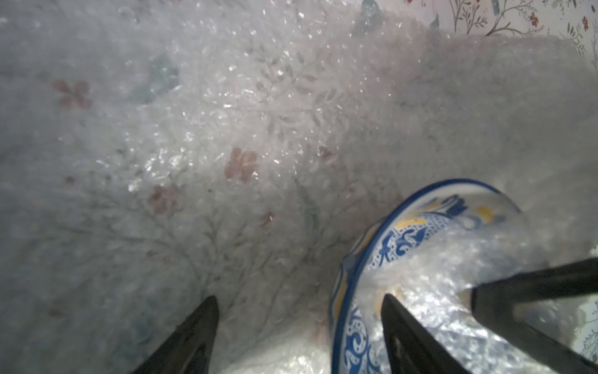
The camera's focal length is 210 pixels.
Question: How much farther forward along the gripper's axis is the bubble wrap @ (215, 134) than the fingertips? Use a full sentence.
Answer: The fingertips would draw even with the bubble wrap @ (215, 134) after a forward move of 1.5 in.

Question: Operator question: is the bubble wrap @ (215, 134) on the right of the gripper? (Y/N)
Answer: N

